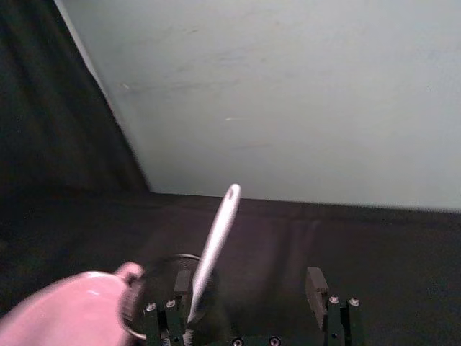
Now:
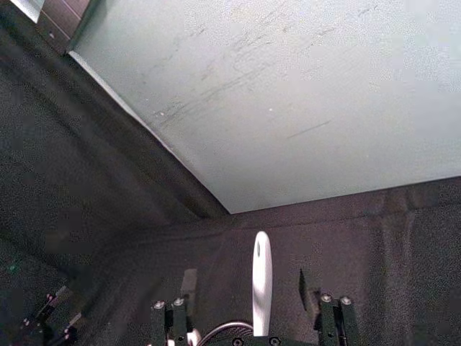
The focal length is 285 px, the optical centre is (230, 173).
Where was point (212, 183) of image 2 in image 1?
[149, 167]
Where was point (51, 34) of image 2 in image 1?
out of view
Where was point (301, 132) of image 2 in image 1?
[245, 147]
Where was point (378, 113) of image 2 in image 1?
[308, 152]
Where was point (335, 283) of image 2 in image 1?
[252, 257]
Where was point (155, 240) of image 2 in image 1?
[84, 200]
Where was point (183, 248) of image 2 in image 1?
[117, 212]
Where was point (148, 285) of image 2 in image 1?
[71, 237]
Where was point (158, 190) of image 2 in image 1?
[93, 157]
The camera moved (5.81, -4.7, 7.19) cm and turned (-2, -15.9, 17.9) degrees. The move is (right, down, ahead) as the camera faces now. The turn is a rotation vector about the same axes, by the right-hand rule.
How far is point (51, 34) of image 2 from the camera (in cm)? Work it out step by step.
Same point in image 1: out of view, so can't triangulate
Depth ≈ 74.4 cm
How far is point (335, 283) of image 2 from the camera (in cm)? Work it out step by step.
Same point in image 1: (252, 257)
Lens distortion: small
Without the rotation = (252, 257) rotated by (2, 15.9, -17.9) degrees = (359, 228)
Shift in y = 228 - 283 = -55 px
Pixels from centre = 228 - 173 = 55 px
Depth = (focal length * move down - pixels from centre * move ahead) / shift = (285 * (-4.7) - 55 * 7.19) / (-55) = (-1339.5 - 395.45) / (-55) = -1734.95 / (-55) = 31.5 cm
